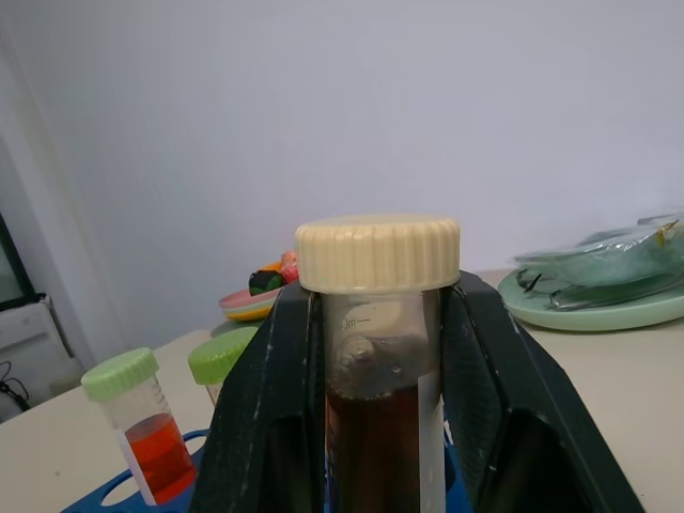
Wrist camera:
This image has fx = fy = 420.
Find which of pixel 390,281 and pixel 153,476 lies farther from the camera.
a) pixel 390,281
b) pixel 153,476
-> b)
Find which of pixel 330,468 and pixel 216,422 lies farther from the camera.
a) pixel 330,468
b) pixel 216,422
-> a)
Find which of pixel 388,449 and pixel 277,172 lies farther from the camera.
a) pixel 277,172
b) pixel 388,449
-> a)
How far away from the viewer does pixel 224,135 sit?
a) 67.0 in
b) 136.7 in
c) 16.1 in
d) 32.9 in
-> d)
Find the real distance, not the image one, between pixel 224,135 and pixel 153,476.
a) 87.2 in
b) 49.9 in
c) 28.5 in
d) 16.3 in
-> c)
Based on this photo, what's the distance between pixel 390,281 and pixel 388,449?
a) 0.5 in
b) 1.4 in
c) 0.8 in
-> b)
Work out how far pixel 216,422 is from pixel 330,468.
a) 0.6 in
b) 0.3 in
c) 1.0 in
d) 1.6 in
-> d)
